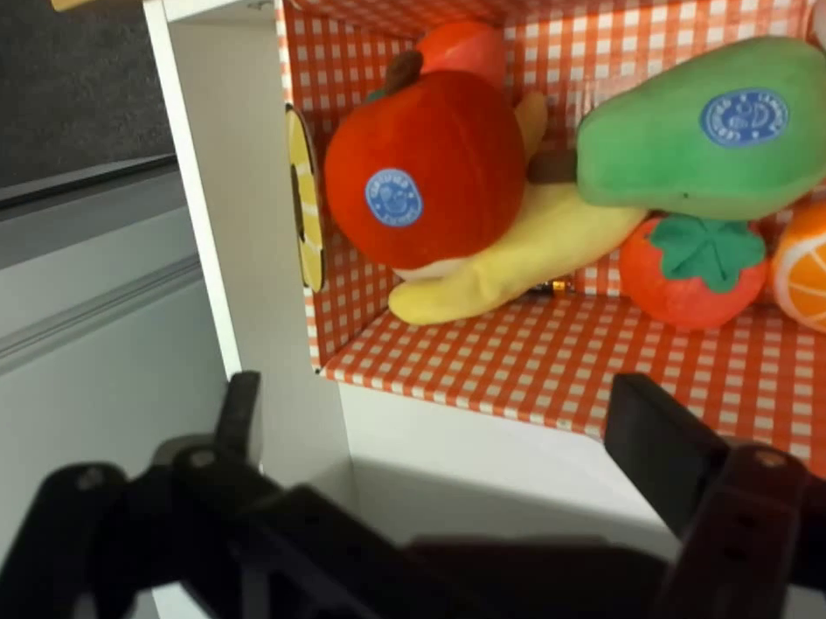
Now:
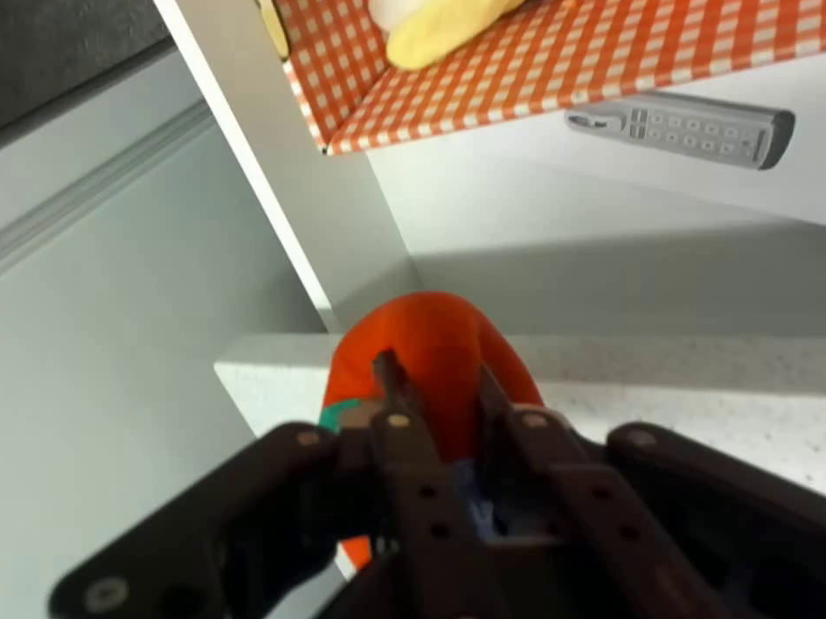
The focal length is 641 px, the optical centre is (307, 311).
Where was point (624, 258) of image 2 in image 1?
[556, 519]
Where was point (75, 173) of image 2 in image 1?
[55, 305]
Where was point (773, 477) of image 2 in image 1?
on the gripper
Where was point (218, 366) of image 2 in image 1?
hidden
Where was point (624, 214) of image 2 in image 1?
[564, 481]
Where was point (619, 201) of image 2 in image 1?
[562, 469]
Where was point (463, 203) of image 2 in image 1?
[419, 425]
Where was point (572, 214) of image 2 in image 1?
[517, 466]
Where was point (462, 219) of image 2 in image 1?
[415, 438]
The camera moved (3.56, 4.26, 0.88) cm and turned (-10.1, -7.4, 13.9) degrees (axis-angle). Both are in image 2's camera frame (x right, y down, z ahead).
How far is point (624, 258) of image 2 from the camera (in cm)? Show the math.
In image 1: (556, 519)
Lens distortion: small
Corrected for the turn = (556, 519) rotated by (10.1, 7.4, -13.9) degrees = (677, 333)
Parallax in y = 333 − 258 = 75 px
Pixels from centre = 333 − 311 = 22 px
Depth = (focal length × move down − pixels from centre × move ahead) ÷ parallax = (641 × 4.26 − 22 × 0.88) ÷ 75 = (2730.66 − 19.36) ÷ 75 = 2711.3 ÷ 75 = 36.2 cm
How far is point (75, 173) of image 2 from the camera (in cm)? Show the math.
In image 1: (55, 305)
Lens distortion: small
Corrected for the turn = (55, 305) rotated by (10.1, 7.4, -13.9) degrees = (136, 244)
Parallax in y = 244 − 173 = 71 px
Pixels from centre = 244 − 311 = -67 px
Depth = (focal length × move down − pixels from centre × move ahead) ÷ parallax = (641 × 4.26 − (-67) × 0.88) ÷ 71 = (2730.66 − (-58.96)) ÷ 71 = 2789.62 ÷ 71 = 39.3 cm
